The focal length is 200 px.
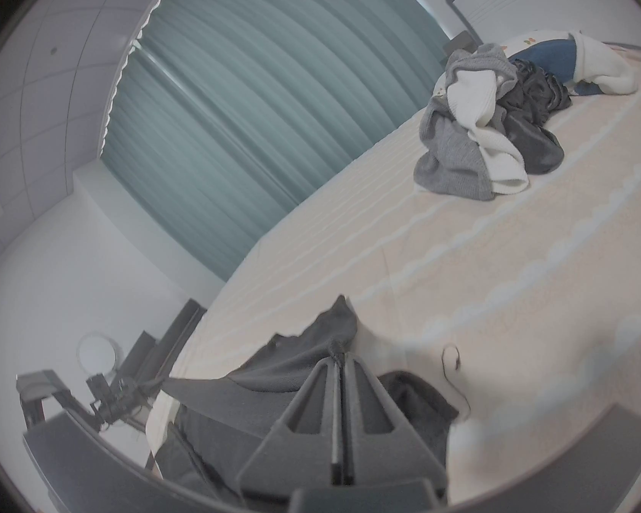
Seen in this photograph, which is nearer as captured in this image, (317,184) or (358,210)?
(358,210)

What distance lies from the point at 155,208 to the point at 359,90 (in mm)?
2460

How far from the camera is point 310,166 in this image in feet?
4.832

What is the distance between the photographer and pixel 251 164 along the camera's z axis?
1526 millimetres

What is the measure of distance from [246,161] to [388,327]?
174.2cm

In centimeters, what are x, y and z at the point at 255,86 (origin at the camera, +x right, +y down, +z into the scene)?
(-50.1, -123.9, 114.4)

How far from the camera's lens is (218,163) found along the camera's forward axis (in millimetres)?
1555

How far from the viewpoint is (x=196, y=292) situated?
222.8cm

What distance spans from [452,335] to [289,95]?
1632 mm

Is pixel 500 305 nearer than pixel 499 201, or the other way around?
pixel 500 305

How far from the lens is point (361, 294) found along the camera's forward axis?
226 millimetres

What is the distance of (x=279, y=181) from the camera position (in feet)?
5.203

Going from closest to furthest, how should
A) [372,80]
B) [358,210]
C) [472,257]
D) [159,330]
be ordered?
[472,257], [358,210], [372,80], [159,330]

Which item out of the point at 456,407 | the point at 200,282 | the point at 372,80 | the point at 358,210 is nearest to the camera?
the point at 456,407

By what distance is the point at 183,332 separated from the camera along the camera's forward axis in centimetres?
186.2

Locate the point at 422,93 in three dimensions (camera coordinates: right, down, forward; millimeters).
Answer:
(675, -1118, 999)

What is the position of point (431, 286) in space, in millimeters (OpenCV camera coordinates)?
(100, 27, 161)

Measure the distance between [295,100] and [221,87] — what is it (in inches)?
24.62

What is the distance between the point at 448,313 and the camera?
132 mm

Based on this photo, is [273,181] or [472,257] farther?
[273,181]

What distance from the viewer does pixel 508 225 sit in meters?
0.132

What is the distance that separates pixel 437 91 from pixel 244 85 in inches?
51.61

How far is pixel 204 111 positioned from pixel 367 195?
67.57 inches
